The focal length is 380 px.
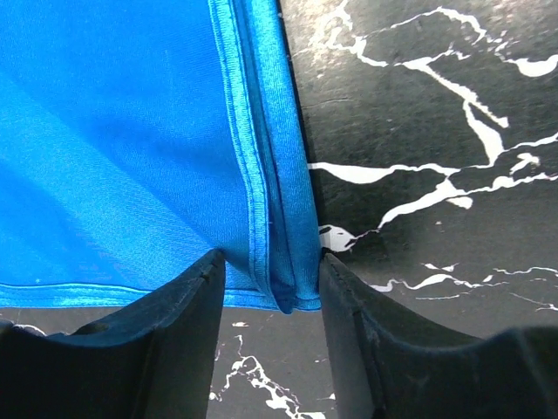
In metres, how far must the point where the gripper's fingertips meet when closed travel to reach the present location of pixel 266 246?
0.007

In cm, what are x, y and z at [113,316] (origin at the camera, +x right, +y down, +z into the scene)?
(-3.7, 2.4, 8.4)

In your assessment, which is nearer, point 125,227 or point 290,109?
point 290,109

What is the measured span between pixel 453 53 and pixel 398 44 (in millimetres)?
16

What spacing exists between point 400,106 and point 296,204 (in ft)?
0.160

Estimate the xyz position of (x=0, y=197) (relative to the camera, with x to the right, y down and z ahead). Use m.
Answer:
(-0.135, -0.006, 0.180)

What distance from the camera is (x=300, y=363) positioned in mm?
176

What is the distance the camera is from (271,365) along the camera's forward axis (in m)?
0.182

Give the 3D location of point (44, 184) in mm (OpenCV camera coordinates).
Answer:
(-105, -11, 168)

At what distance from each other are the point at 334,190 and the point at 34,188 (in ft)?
0.446

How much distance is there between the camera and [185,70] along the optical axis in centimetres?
12.8

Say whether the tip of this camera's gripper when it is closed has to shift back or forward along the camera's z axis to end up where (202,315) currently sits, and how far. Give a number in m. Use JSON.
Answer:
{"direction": "back", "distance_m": 0.042}

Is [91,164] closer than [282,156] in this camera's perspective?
No

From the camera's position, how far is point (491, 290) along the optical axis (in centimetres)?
13.8

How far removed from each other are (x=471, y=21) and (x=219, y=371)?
0.183 m

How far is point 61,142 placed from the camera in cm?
15.7

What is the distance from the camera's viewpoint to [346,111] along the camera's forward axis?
0.416 feet

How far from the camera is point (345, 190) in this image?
138mm

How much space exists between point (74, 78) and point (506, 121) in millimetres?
151

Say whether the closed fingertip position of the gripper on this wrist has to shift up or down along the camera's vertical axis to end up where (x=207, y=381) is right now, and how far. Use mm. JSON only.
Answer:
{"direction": "down", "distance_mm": 35}

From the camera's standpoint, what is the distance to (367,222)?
0.140 m

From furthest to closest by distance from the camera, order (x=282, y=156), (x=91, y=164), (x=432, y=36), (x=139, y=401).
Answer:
(x=91, y=164)
(x=282, y=156)
(x=432, y=36)
(x=139, y=401)

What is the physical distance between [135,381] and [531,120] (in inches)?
4.94

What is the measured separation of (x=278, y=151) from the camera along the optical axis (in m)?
0.132

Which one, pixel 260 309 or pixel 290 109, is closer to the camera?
pixel 290 109

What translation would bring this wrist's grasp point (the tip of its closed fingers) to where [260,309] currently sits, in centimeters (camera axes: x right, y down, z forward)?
(-0.5, 2.5, 1.8)

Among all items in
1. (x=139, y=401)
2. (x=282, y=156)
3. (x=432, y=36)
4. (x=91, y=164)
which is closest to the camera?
(x=139, y=401)
